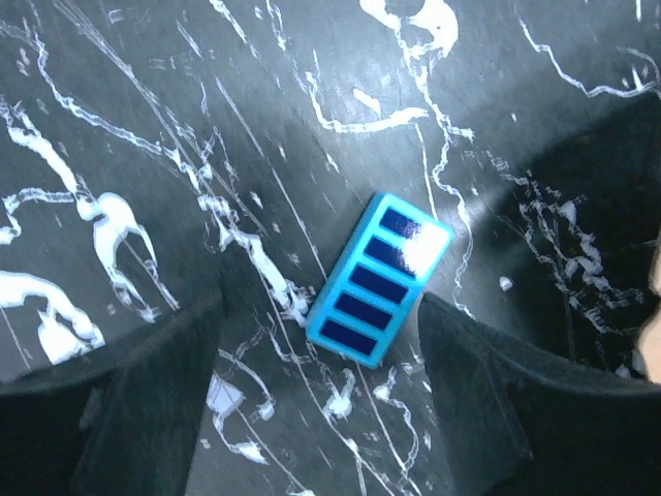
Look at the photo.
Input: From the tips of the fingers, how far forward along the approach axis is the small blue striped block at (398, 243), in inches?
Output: 0.4
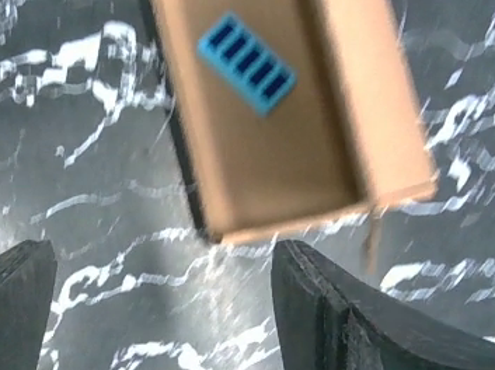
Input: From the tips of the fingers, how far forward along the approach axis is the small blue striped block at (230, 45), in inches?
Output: 7.7
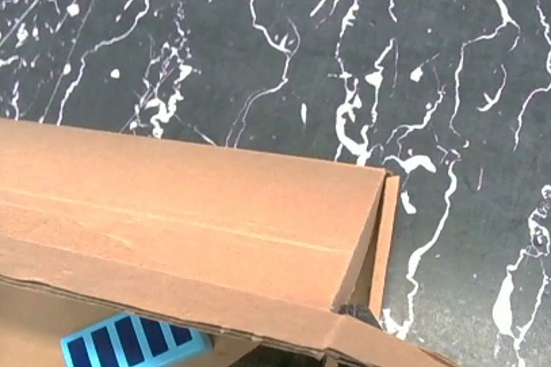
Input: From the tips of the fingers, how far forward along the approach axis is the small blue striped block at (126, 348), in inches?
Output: 1.2
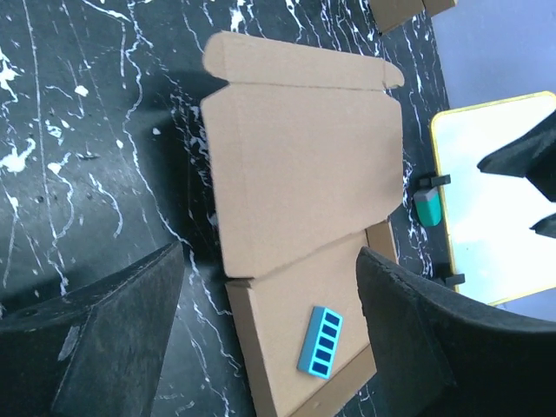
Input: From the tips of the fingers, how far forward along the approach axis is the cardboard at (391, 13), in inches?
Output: 15.3
